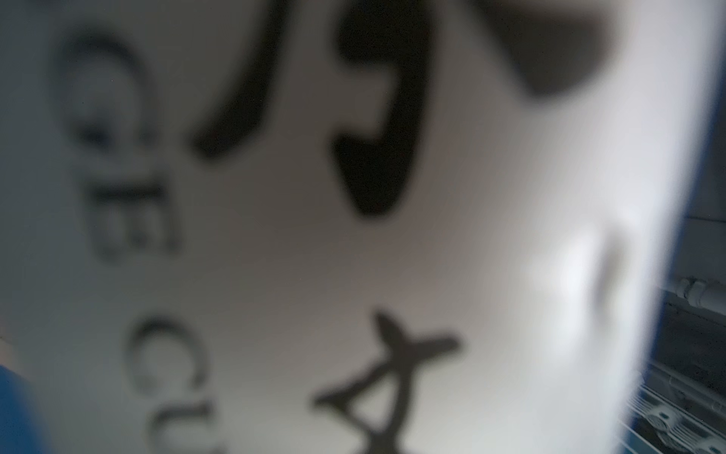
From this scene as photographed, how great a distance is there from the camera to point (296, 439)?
2.41 inches

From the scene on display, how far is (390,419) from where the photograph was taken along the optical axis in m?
0.064

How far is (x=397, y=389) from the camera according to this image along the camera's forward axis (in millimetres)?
49

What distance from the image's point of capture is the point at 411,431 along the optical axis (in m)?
0.066
